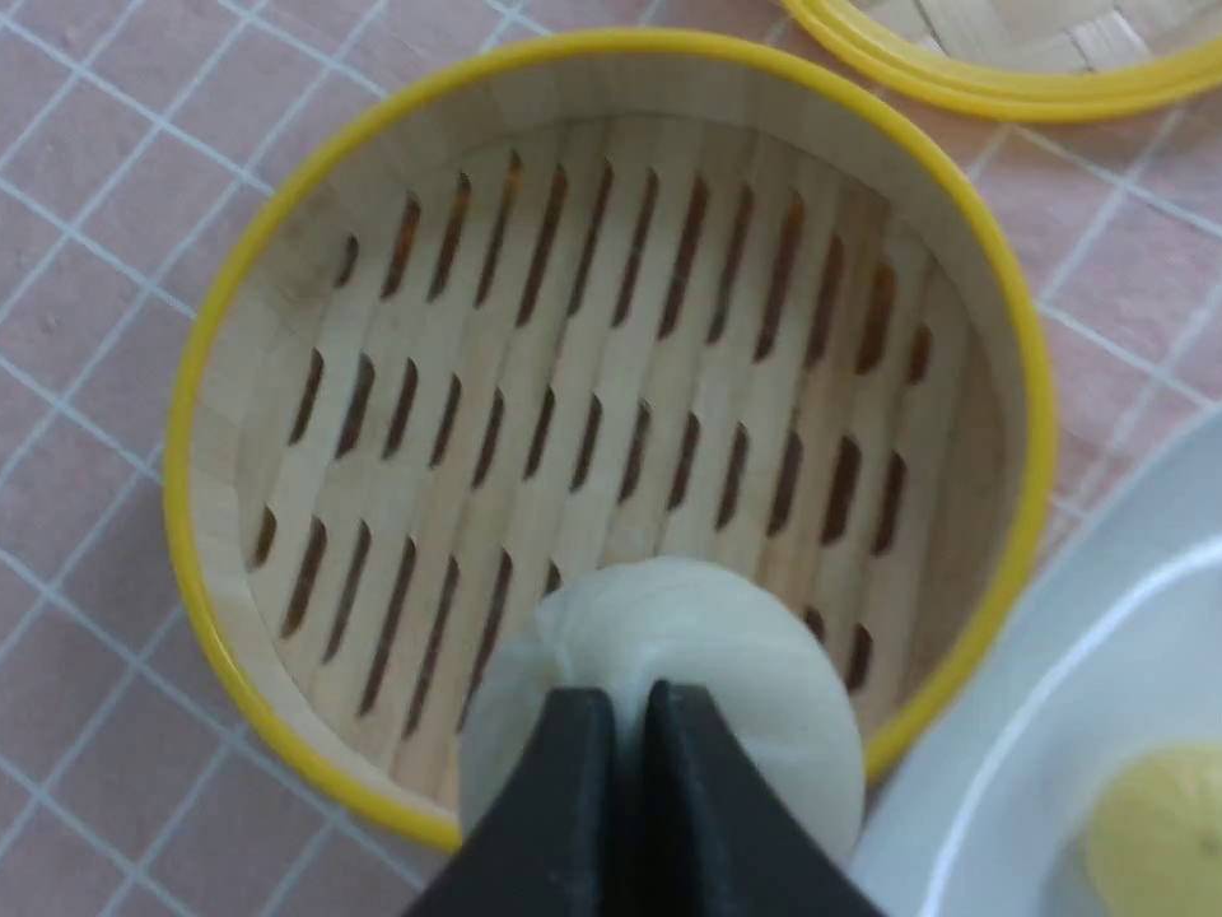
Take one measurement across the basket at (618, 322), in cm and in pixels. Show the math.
Physical size ≈ 22.0 cm
Opposite edges: (166, 498), (1041, 350)
Size in the image = √((1041 - 166)² + (498 - 350)²) = 887 px
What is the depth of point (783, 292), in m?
0.323
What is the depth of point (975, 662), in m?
0.261
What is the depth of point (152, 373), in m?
0.371
